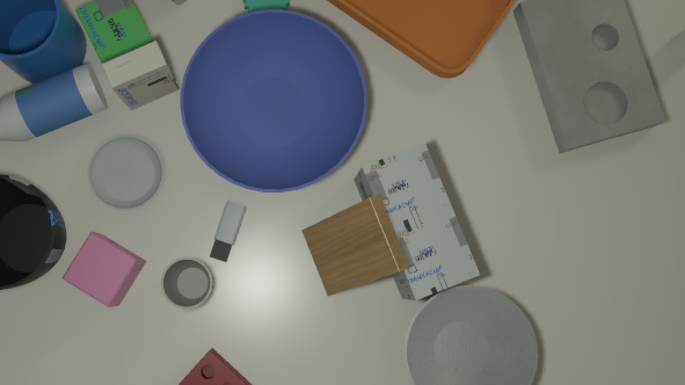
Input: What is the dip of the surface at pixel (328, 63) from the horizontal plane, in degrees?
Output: ~51 deg
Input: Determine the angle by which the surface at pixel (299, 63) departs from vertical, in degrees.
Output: ~54 deg
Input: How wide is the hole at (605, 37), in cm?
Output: ~2.7 centimetres
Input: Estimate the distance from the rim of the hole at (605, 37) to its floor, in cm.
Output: ~1.0 centimetres
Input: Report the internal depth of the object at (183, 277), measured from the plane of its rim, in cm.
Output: ~4.7 centimetres
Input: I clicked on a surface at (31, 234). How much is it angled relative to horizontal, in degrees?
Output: ~0 deg
